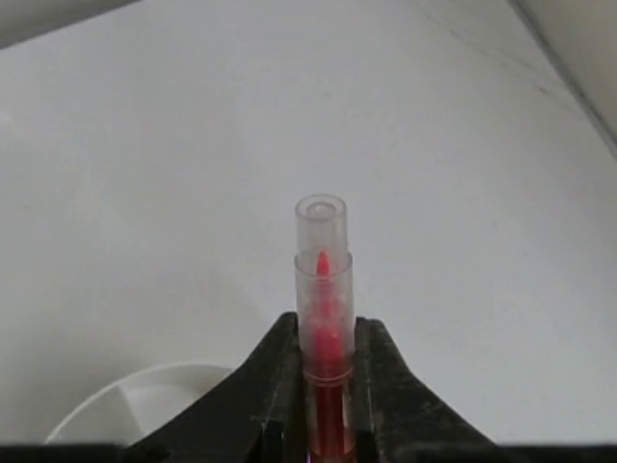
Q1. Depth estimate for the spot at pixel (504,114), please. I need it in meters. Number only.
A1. 0.55

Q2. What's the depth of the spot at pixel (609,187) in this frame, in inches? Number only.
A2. 23

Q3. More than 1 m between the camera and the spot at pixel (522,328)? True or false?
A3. false

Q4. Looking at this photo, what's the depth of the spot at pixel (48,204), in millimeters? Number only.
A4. 390

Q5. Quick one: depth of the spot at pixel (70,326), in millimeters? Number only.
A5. 373

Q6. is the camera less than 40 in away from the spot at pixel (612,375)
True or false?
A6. true

